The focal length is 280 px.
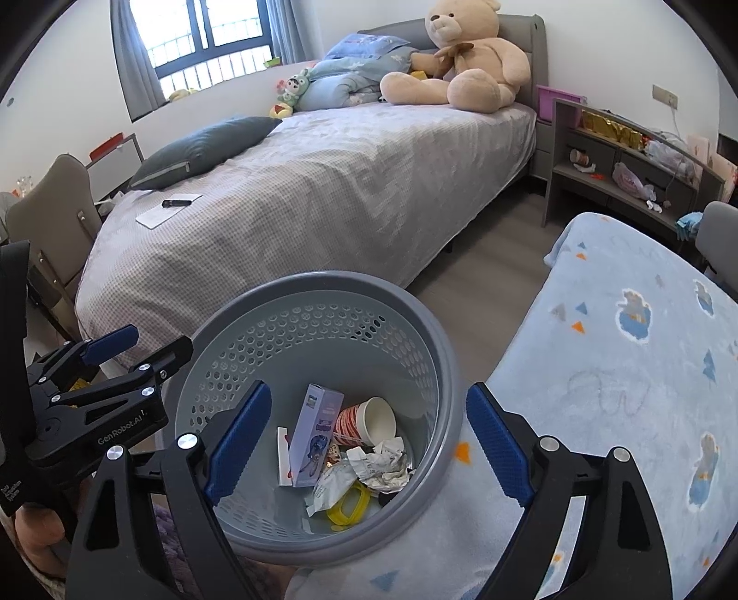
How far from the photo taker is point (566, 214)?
112.2 cm

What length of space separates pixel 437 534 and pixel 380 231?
589mm

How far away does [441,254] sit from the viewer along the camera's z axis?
101.6cm

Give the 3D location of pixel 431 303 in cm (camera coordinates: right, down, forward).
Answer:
(19.1, -1.7, 85.7)

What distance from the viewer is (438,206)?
74.9 centimetres

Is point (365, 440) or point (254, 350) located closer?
point (254, 350)

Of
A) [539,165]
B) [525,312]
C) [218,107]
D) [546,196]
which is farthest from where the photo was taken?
[218,107]

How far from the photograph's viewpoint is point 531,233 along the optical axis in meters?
1.056

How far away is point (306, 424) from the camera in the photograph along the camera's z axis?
34.9 cm

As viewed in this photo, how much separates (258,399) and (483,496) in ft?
0.506

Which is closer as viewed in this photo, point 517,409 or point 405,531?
point 405,531

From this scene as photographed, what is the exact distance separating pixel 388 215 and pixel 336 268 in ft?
0.560

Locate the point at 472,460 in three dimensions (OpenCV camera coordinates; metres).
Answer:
(0.070, 0.104, 0.166)

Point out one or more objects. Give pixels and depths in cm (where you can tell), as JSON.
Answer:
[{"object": "red-striped paper cup", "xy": [369, 420], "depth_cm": 34.9}, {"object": "yellow ring", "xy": [349, 505]}, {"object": "cartoon-print blanket", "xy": [621, 369]}, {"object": "grey perforated basket", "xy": [323, 280], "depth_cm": 28.5}, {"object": "purple-white box", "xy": [315, 434], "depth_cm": 34.6}]

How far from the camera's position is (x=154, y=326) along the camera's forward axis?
1.164ft

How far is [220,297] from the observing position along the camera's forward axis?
0.421 metres

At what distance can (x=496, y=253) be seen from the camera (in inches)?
38.91

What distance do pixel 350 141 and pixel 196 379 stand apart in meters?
0.540
